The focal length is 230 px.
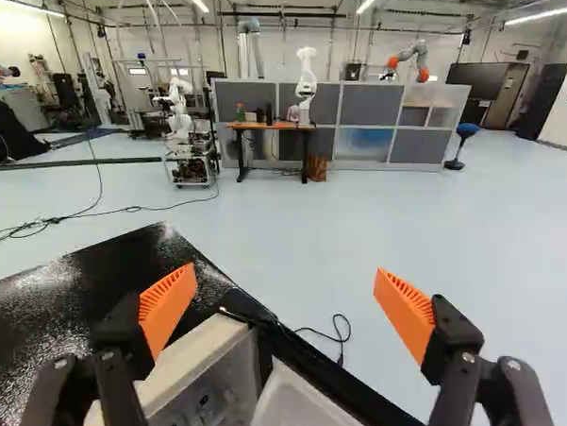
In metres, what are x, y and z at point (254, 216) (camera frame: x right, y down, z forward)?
(-0.299, 0.042, 2.288)

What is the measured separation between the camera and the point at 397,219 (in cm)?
228.2

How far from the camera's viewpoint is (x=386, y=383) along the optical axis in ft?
3.186

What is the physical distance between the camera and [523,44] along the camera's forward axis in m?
6.394

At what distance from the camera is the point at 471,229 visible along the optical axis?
7.011ft

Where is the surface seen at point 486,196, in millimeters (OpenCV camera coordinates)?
(2570, -202, 2820)

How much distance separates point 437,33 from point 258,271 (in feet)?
29.261

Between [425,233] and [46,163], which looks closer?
[425,233]

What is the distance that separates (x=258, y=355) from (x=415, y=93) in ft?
12.601

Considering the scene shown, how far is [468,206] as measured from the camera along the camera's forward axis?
2.575 metres

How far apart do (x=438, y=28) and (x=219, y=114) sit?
24.606 ft

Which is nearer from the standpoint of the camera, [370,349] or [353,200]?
[370,349]

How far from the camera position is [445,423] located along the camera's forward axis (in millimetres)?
75

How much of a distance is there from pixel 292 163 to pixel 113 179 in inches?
98.73

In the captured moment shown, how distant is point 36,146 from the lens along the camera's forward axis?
4.086m

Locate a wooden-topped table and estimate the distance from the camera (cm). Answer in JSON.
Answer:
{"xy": [271, 125], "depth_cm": 289.8}

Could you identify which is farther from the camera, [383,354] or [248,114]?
[248,114]

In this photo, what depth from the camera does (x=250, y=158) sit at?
3526mm
